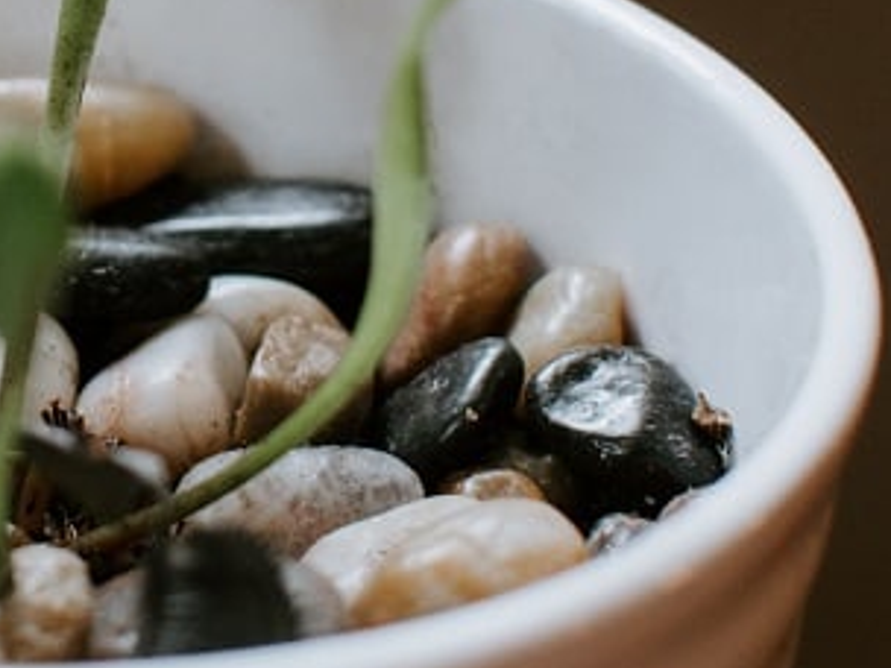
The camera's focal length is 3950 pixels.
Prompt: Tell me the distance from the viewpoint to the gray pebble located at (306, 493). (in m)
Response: About 0.300 metres

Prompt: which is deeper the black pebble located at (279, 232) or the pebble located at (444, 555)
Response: The black pebble

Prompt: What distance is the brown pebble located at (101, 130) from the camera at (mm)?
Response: About 340 millimetres

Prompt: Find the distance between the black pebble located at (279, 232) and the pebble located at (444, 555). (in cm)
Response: About 6.2 centimetres

